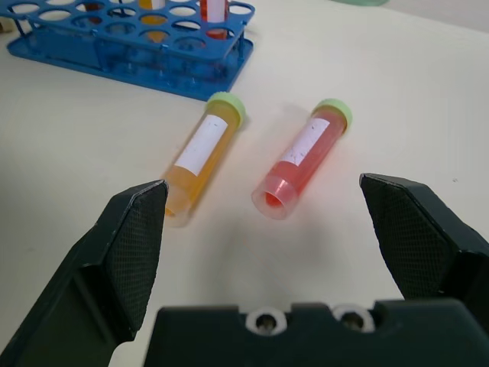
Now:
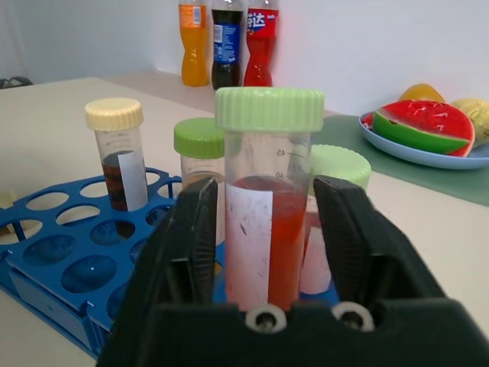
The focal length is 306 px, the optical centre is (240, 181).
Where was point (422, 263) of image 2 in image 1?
on the gripper
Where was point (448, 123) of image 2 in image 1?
out of view
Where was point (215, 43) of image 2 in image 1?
out of view
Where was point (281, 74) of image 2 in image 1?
out of view
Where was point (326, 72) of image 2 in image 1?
out of view
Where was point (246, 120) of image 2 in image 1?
out of view
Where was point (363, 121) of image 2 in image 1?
out of view
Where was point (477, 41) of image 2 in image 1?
out of view
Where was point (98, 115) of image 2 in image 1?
out of view
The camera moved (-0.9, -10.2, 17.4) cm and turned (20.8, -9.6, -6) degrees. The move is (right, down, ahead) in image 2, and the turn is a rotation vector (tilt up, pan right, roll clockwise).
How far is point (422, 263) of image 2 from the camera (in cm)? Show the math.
Same point in image 1: it moves with the camera, so can't triangulate
Depth ≈ 6.7 cm
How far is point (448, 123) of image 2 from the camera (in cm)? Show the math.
Same point in image 1: out of view, so can't triangulate
Depth ≈ 44.8 cm
